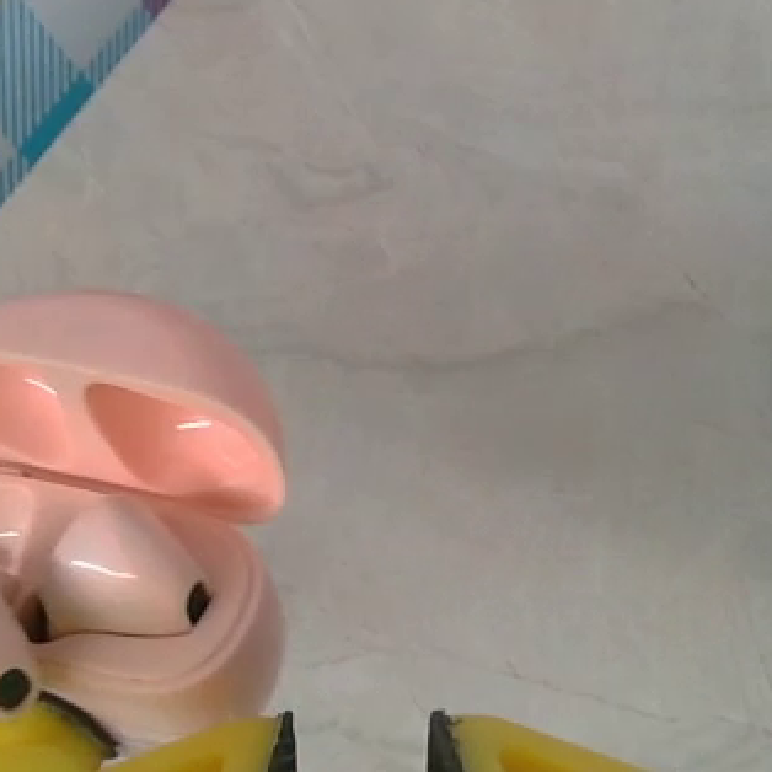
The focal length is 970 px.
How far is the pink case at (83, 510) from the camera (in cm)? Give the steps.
Real size ≈ 4.3 cm
Opposite edges: (44, 686), (132, 295)
Apparent size = √((132 − 44)² + (686 − 295)²) = 401 px
Depth = focal length × real size ÷ apparent size = 970 × 4.3 ÷ 401 = 10.4 cm
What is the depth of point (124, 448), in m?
0.109
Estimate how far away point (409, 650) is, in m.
0.401
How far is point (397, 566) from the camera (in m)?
0.423
